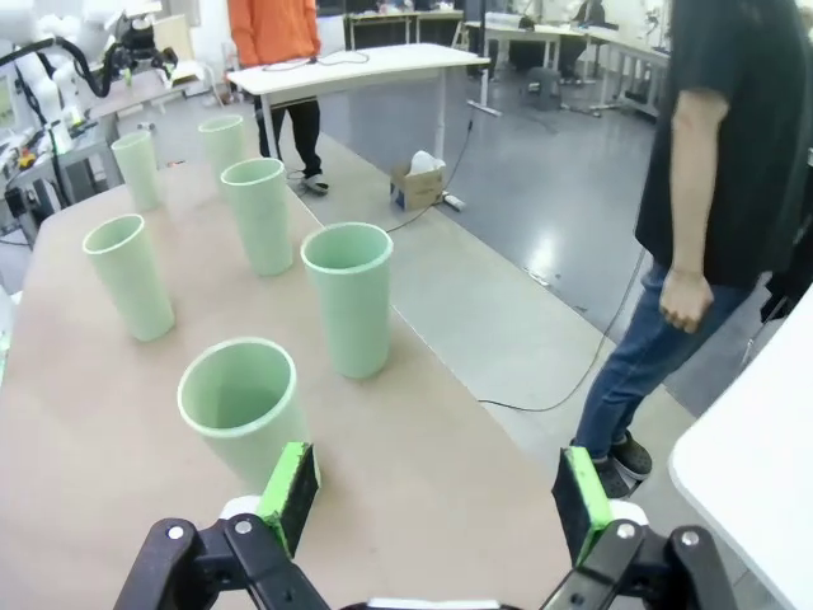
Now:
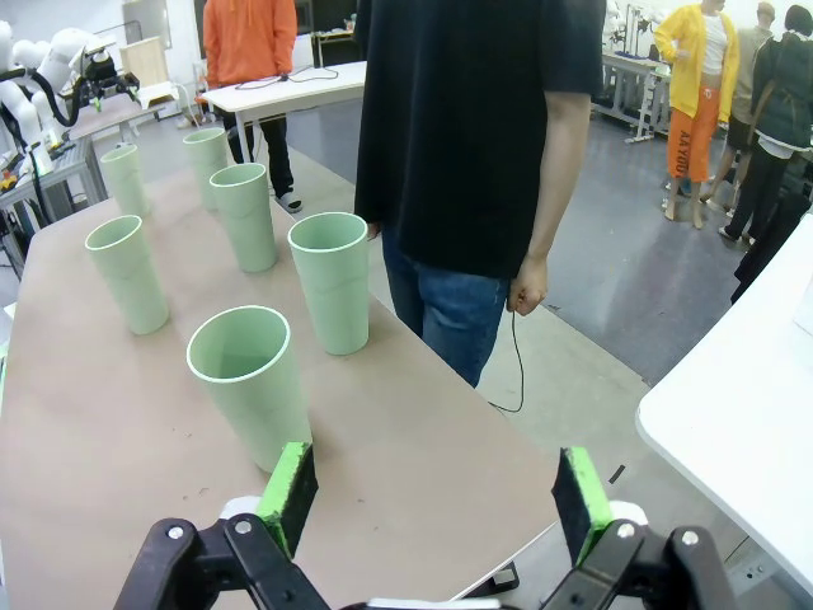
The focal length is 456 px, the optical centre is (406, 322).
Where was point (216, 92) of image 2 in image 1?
[243, 72]
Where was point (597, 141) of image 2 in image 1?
[629, 137]
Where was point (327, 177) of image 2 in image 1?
[354, 162]
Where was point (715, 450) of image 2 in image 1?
[748, 503]
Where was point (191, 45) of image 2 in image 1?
[220, 22]
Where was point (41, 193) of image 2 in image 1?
[60, 172]
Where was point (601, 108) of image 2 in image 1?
[634, 103]
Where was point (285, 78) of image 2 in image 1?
[313, 60]
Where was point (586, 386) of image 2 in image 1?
hidden
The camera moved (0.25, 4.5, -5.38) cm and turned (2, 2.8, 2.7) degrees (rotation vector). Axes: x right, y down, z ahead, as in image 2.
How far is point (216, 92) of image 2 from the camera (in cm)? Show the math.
In image 1: (243, 72)
Lens distortion: too large to triangulate
Depth: about 206.6 cm
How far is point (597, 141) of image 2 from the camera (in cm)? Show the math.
In image 1: (629, 137)
Lens distortion: too large to triangulate
Depth: about 414.2 cm
